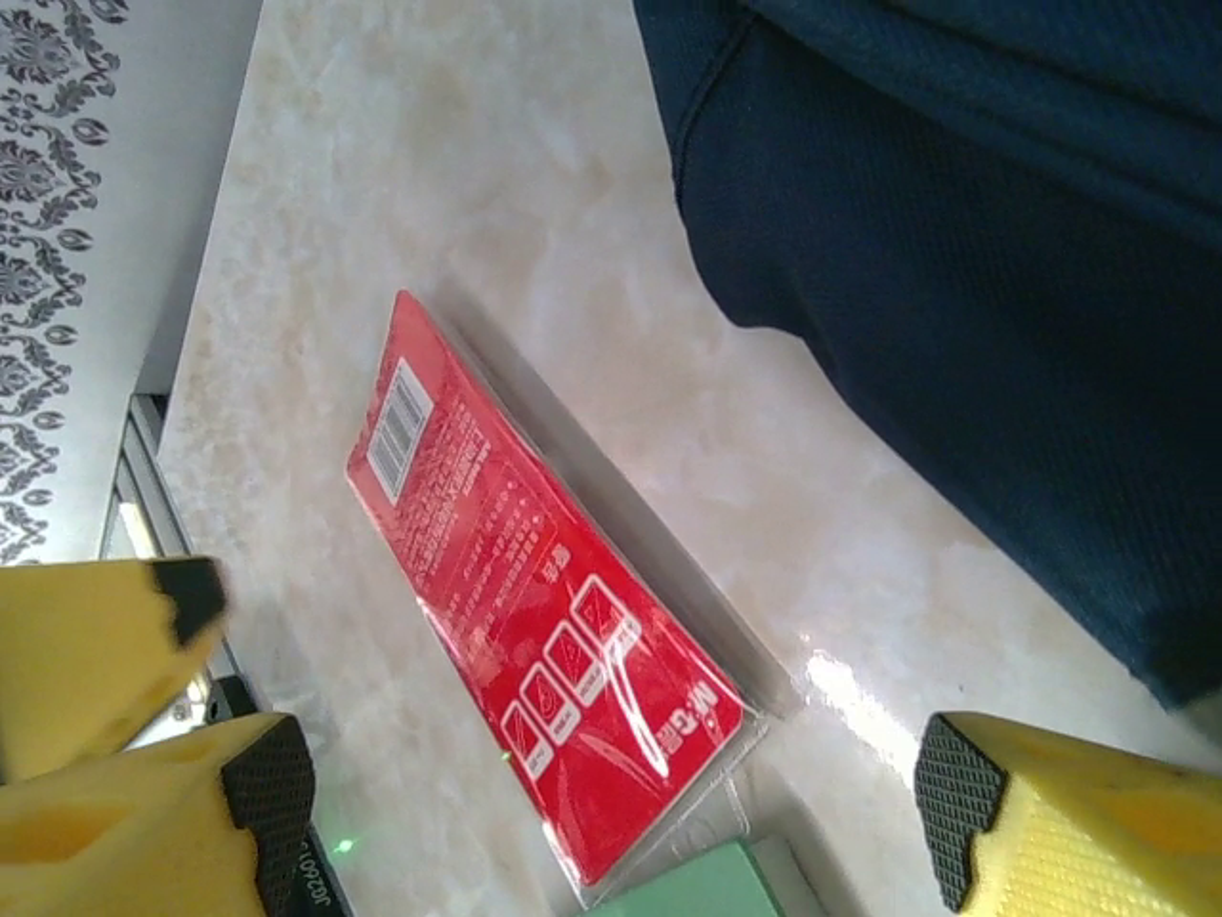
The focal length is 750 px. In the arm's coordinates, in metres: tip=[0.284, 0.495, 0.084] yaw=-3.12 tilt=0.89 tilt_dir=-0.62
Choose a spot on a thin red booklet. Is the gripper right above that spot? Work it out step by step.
Thin red booklet: pixel (608, 707)
Where the gripper would land: (868, 659)
Error right in the image ≈ -0.061 m
Error up in the image ≈ -0.020 m
Image right, in the arm's axes = (cos(yaw), sin(yaw)) = (cos(-3.12), sin(-3.12)) = (-1.000, -0.022)
Image up, in the arm's axes = (-sin(yaw), cos(yaw)) = (0.022, -1.000)
Move = error right × image right + error up × image up = -0.061 × (-1.000, -0.022) + (-0.020) × (0.022, -1.000) = (0.061, 0.021) m
Goal = tip + move = (0.284, 0.495) + (0.061, 0.021) = (0.345, 0.516) m
Length of the move = √(0.061² + 0.021²) = 0.065 m
Lined up (within 0.02 m)? 0.065 ≥ 0.02, so no
